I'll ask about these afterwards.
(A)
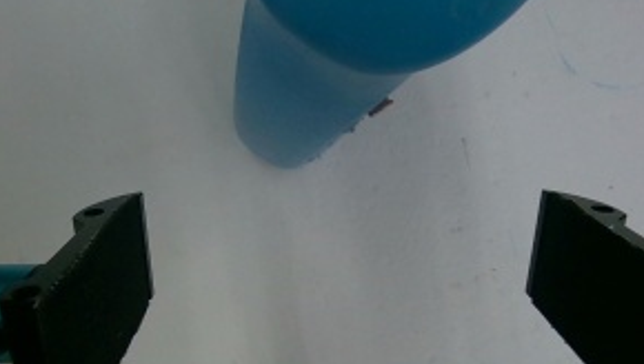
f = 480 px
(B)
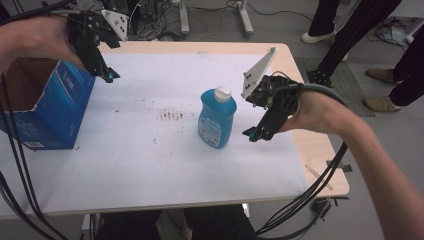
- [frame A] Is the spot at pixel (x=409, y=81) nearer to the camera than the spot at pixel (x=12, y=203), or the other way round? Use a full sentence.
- Comparing the spot at pixel (x=12, y=203) and the spot at pixel (x=409, y=81), the smaller distance from the camera belongs to the spot at pixel (x=12, y=203).
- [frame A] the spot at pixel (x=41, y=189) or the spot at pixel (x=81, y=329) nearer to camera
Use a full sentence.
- Of the spot at pixel (x=81, y=329) and the spot at pixel (x=41, y=189), the one nearer the lens is the spot at pixel (x=81, y=329).
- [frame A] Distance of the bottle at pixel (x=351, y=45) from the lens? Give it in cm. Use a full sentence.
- The bottle at pixel (x=351, y=45) is at a depth of 7.5cm.
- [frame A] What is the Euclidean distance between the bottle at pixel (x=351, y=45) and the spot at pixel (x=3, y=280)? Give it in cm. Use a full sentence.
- The vector from the bottle at pixel (x=351, y=45) to the spot at pixel (x=3, y=280) has a length of 6.6cm.
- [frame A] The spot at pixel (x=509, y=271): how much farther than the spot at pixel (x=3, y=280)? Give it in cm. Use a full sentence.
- The spot at pixel (x=509, y=271) is more remote from the camera than the spot at pixel (x=3, y=280) by 17.3cm.
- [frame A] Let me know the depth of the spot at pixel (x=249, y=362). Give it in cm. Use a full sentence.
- In camera coordinates, the spot at pixel (x=249, y=362) has a depth of 21.8cm.
